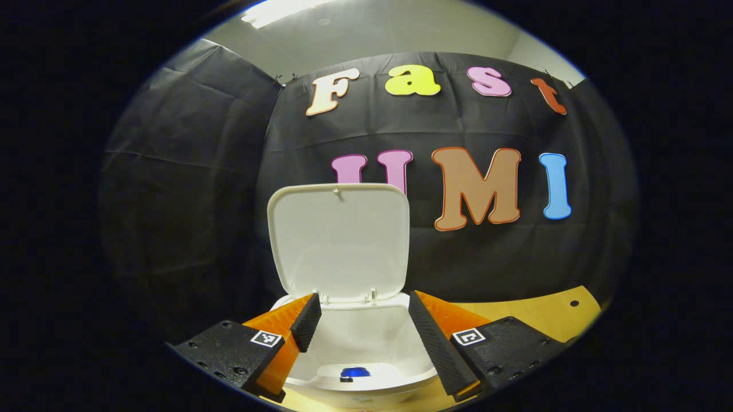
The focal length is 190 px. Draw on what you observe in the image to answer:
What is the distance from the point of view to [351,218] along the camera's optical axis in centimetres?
24.2

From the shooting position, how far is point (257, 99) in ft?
1.982

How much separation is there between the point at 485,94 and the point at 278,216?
2.579 ft

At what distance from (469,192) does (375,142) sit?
0.383 m

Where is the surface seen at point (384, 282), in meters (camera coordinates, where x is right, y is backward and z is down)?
(0.029, -0.262, 0.134)

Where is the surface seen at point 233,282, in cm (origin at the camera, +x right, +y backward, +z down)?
(-56.7, -55.3, 36.2)

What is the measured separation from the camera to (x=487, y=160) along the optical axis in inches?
18.75

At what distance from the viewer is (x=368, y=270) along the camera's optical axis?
256mm

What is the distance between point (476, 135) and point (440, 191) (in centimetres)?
26.4

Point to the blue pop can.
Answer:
(354,373)

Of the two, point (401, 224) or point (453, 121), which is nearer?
point (401, 224)

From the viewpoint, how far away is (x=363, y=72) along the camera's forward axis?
614mm

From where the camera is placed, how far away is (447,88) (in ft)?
1.636

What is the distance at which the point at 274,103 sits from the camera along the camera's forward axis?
739 millimetres

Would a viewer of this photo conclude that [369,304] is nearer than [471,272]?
Yes

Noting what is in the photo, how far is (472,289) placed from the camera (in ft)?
1.786

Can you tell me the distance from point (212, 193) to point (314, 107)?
0.614 m

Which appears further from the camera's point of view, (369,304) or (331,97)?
(331,97)

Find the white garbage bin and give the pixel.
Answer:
(366, 335)
